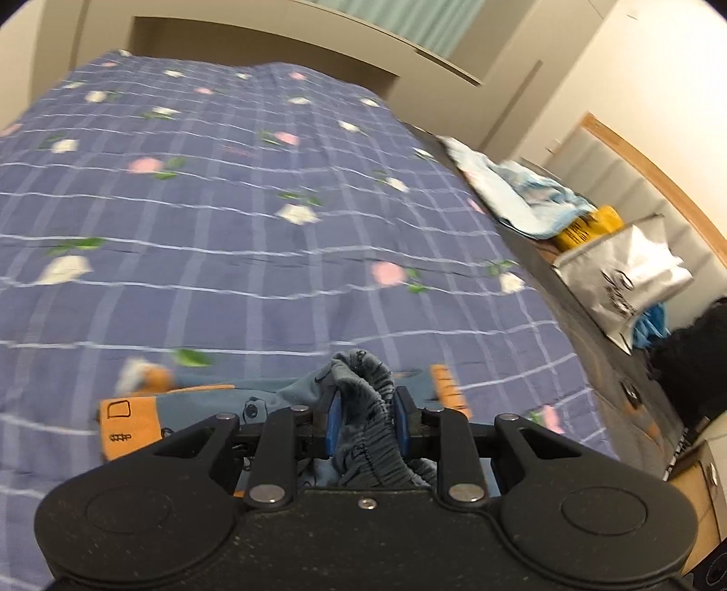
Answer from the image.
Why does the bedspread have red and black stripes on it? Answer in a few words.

It's blue with pale grid lines.

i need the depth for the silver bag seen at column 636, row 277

about 64.8 cm

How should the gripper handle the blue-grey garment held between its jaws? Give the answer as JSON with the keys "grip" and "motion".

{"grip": "firm enough to hold the fabric without tearing it", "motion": "lift slowly so it doesn't snag or drag the bedspread"}

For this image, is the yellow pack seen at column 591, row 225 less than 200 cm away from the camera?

yes

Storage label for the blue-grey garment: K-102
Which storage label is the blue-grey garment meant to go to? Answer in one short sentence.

The blue-grey garment should go to K-102.

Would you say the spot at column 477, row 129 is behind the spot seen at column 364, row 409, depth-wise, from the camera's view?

yes

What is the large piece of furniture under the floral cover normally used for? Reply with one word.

Sleeping

